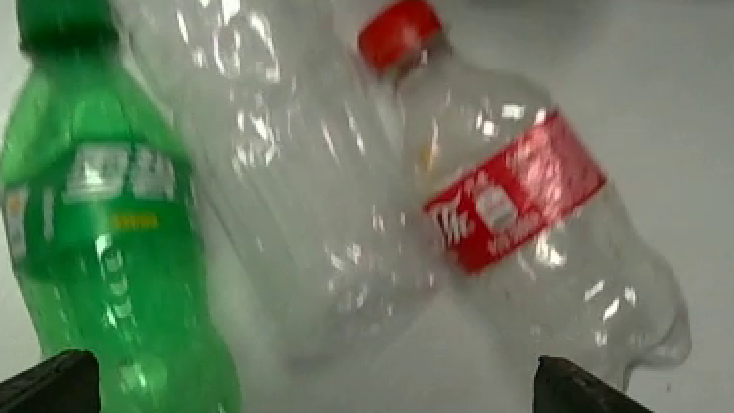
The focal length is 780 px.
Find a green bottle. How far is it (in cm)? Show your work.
Location: (108, 276)
Endpoints: (7, 241), (193, 199)
Apparent size = √((193 − 7)² + (241 − 199)²) = 191 px
Actual size ≈ 5.7 cm
Distance = focal length × actual size / apparent size = 780 × 5.7 / 191 = 23.3 cm
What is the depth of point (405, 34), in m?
0.272
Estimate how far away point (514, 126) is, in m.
0.261
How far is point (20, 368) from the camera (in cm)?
27.7
